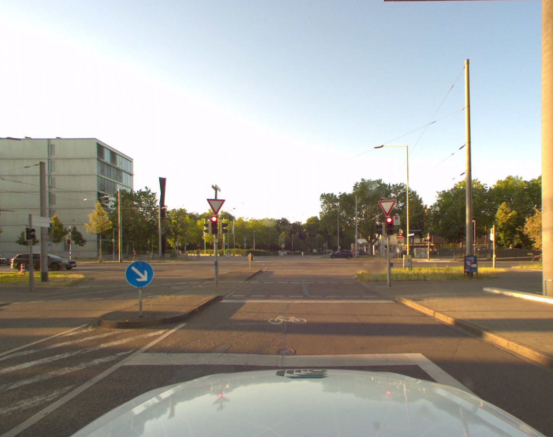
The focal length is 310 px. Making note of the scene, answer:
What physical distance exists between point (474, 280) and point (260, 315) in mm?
12547

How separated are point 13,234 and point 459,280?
88.3m

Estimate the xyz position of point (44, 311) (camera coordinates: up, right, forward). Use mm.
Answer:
(-2662, -6614, 9188)

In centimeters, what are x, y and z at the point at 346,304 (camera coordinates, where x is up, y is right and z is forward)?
(-255, 213, 910)

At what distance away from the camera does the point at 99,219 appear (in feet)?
125

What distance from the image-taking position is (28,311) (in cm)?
944

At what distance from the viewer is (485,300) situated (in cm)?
849

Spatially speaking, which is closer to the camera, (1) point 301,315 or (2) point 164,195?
(1) point 301,315

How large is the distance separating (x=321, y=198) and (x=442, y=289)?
195 feet

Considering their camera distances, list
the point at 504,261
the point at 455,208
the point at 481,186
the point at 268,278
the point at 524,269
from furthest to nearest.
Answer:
the point at 481,186 > the point at 455,208 > the point at 504,261 > the point at 524,269 > the point at 268,278

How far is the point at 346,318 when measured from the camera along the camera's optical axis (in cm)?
701

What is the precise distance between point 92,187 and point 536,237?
80214 millimetres

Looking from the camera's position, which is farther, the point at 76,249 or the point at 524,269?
the point at 76,249

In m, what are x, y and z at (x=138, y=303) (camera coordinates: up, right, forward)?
(-2.67, -4.32, 9.95)

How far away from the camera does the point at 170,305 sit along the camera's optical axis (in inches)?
331

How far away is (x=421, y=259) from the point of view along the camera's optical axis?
37.2m

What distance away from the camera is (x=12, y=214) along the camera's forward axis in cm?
7331

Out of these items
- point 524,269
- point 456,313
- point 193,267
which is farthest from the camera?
point 193,267

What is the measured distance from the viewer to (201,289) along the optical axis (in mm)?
13172

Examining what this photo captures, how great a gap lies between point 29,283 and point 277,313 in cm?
1578

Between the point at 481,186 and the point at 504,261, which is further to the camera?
the point at 481,186

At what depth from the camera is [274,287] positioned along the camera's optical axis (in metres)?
13.5

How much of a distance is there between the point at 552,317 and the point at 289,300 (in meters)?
6.70
